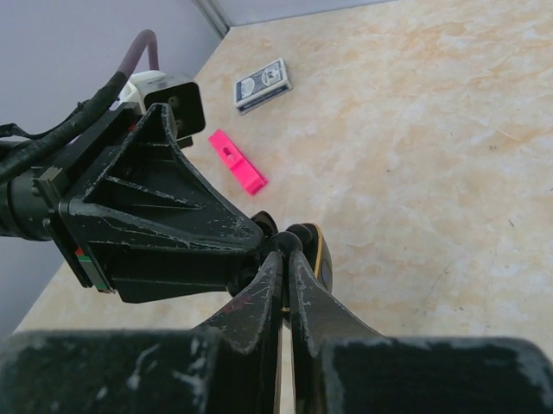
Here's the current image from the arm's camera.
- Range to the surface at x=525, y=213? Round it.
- around 0.30 meters
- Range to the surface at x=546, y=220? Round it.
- around 0.29 meters
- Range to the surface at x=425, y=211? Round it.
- around 0.34 meters
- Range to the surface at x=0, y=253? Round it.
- around 0.59 meters
